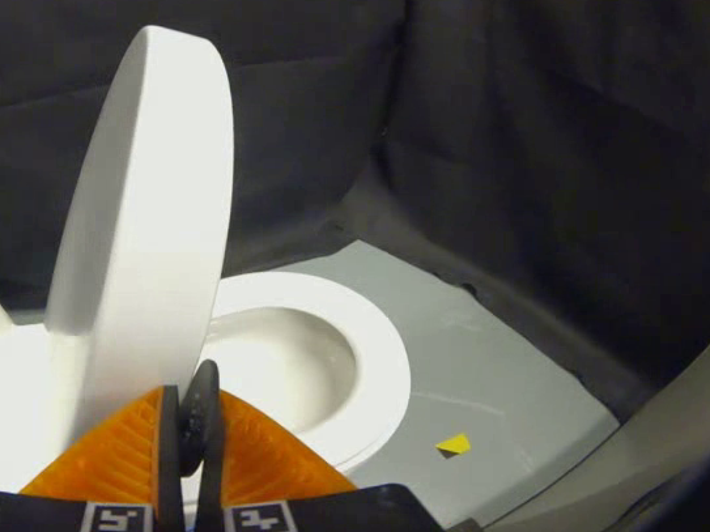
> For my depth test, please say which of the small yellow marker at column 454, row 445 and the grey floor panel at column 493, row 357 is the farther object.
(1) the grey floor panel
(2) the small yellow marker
(1) the grey floor panel
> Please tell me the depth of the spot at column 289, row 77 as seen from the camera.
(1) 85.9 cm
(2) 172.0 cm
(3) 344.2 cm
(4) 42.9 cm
(1) 85.9 cm
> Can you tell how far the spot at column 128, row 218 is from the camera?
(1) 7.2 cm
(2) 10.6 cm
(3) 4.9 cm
(2) 10.6 cm
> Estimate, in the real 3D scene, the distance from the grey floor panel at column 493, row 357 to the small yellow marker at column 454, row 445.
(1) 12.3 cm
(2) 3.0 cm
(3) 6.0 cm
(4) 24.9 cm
(4) 24.9 cm
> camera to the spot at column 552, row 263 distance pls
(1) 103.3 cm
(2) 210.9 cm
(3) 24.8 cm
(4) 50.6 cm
(1) 103.3 cm
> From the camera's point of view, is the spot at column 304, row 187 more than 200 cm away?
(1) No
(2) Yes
(1) No
